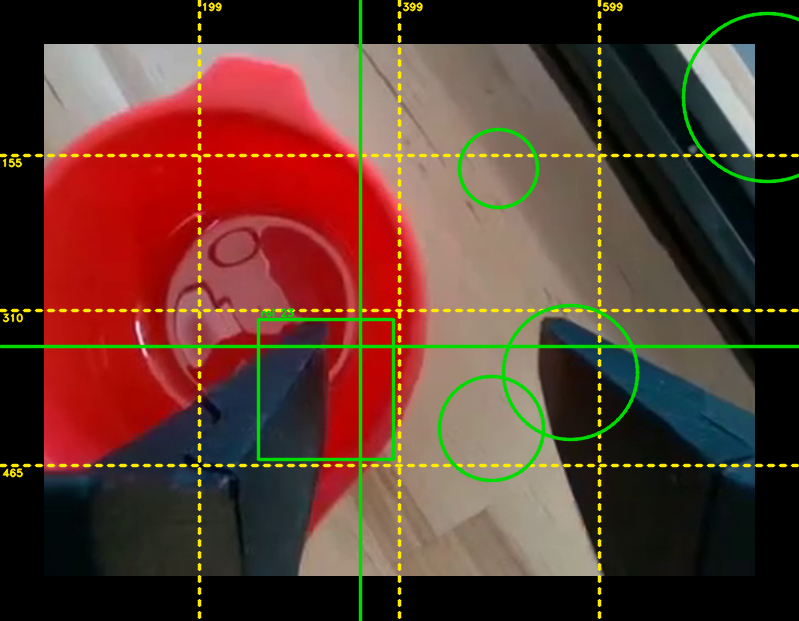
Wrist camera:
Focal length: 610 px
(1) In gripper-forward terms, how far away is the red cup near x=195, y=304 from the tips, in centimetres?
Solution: 3.3 centimetres.
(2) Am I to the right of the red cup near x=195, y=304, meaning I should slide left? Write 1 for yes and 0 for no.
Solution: 1
